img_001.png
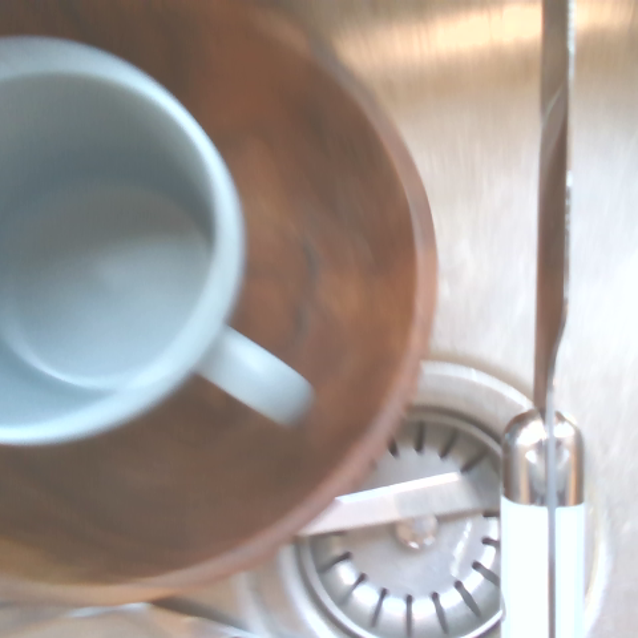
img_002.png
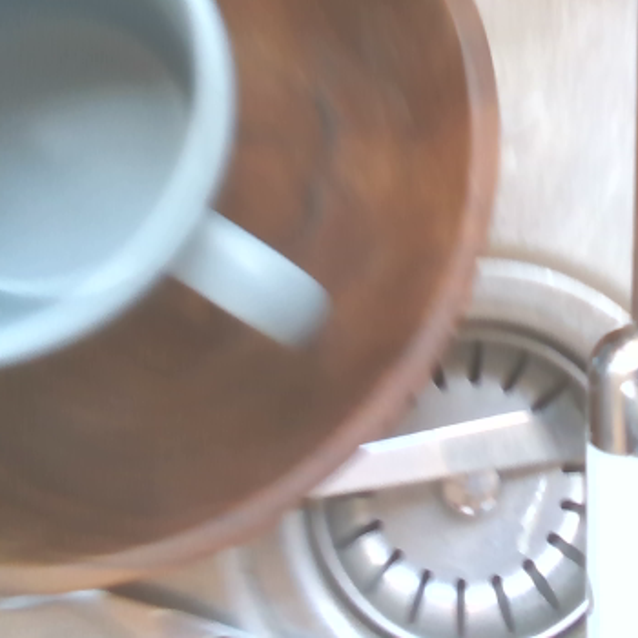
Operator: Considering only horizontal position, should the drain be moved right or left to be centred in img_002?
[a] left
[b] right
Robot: a
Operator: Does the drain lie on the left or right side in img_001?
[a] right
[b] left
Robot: a
